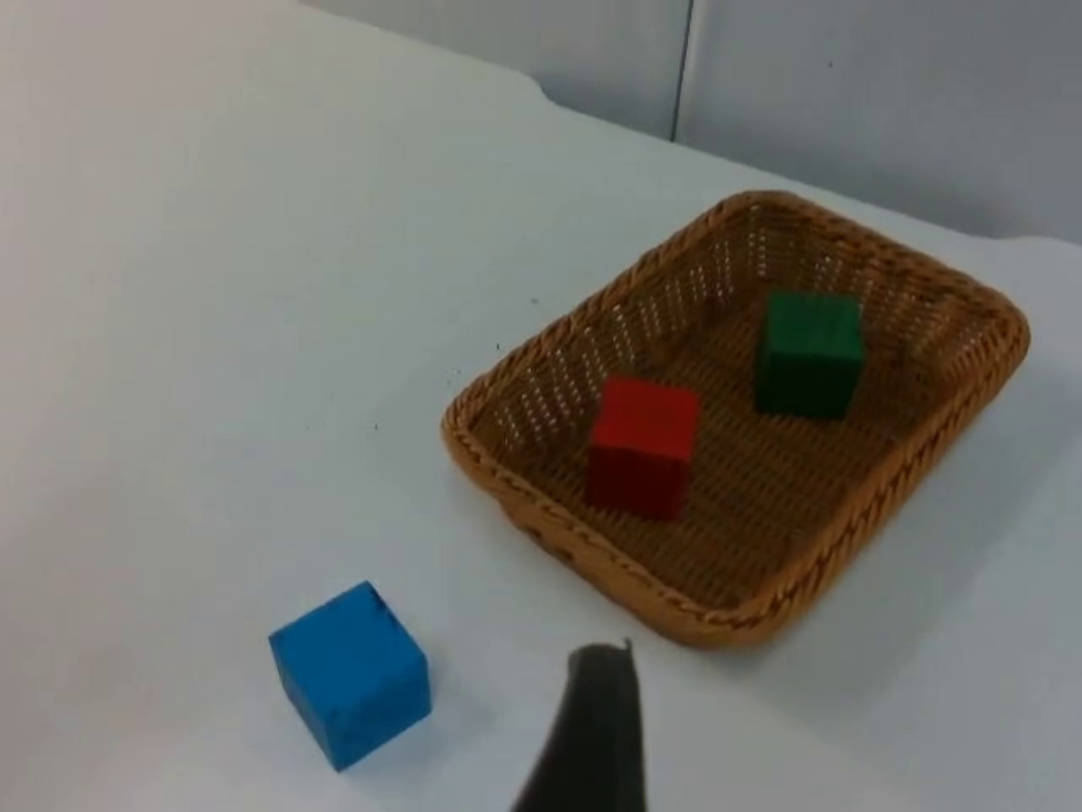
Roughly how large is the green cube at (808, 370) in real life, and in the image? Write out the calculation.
Real span ≈ 6.8 cm
Edges: (804, 417), (817, 294)
Apparent span = sqrt((817 - 804)^2 + (417 - 294)^2) = 124 px
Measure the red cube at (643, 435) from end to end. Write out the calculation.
Real span ≈ 6.6 cm
Edges: (629, 510), (654, 384)
Apparent span = sqrt((654 - 629)^2 + (510 - 384)^2) = 128 px
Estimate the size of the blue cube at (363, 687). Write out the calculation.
Real span ≈ 6.6 cm
Edges: (314, 609), (394, 735)
Apparent span = sqrt((394 - 314)^2 + (735 - 609)^2) = 149 px
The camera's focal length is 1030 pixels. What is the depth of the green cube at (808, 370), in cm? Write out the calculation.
Depth = focal length * real span / apparent span = 1030 * 6.8 / 124 = 56.5 cm
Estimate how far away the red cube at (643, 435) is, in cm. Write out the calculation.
Depth = focal length * real span / apparent span = 1030 * 6.6 / 128 = 53.1 cm
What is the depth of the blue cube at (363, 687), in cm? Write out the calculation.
Depth = focal length * real span / apparent span = 1030 * 6.6 / 149 = 45.6 cm
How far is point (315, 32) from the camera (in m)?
0.903
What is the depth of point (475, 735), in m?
0.462
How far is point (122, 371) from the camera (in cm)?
61.4
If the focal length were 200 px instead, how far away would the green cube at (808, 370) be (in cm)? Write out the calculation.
Depth = focal length * real span / apparent span = 200 * 6.8 / 124 = 11.0 cm
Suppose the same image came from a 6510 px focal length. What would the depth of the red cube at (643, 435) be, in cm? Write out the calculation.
Depth = focal length * real span / apparent span = 6510 * 6.6 / 128 = 335.7 cm
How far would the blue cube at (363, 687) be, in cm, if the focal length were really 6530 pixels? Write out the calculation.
Depth = focal length * real span / apparent span = 6530 * 6.6 / 149 = 289.2 cm
